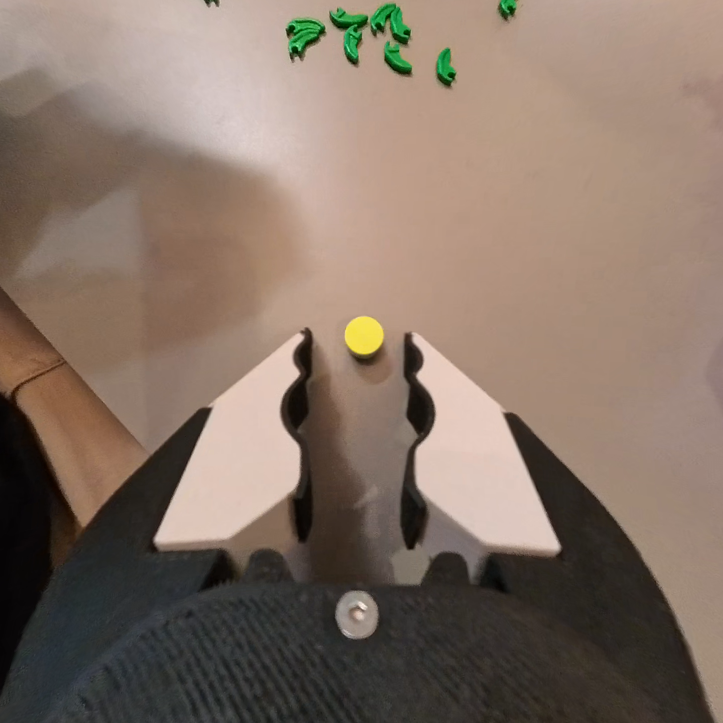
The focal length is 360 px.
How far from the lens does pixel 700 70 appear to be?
0.182 meters

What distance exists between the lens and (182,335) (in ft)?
0.524

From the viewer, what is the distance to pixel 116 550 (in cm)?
6.1

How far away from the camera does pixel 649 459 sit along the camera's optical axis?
6.00 inches

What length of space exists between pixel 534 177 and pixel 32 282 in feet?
0.781

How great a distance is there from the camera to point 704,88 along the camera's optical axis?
18.0 centimetres

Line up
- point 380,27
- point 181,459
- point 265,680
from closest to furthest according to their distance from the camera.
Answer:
point 265,680 → point 181,459 → point 380,27

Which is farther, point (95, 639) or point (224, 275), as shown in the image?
point (224, 275)

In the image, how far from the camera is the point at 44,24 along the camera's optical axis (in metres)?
0.183

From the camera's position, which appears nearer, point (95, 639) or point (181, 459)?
point (95, 639)

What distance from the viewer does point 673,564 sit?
146mm

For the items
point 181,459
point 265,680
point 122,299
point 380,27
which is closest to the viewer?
point 265,680

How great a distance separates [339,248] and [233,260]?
0.161 ft

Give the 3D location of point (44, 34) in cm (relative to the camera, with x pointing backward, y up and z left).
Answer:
(-18.2, 16.6, 16.1)

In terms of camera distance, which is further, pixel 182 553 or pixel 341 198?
pixel 341 198

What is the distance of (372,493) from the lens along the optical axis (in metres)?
0.150

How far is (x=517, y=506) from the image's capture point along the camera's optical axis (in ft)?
0.226

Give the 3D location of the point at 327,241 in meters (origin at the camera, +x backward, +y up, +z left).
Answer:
(-0.167, 0.056, 0.016)

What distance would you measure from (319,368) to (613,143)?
0.179 m

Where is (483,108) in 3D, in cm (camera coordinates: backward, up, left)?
(-17.8, 12.5, -6.0)

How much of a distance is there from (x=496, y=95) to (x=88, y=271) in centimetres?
21.3

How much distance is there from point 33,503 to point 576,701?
204 millimetres

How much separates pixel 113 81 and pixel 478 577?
0.842ft
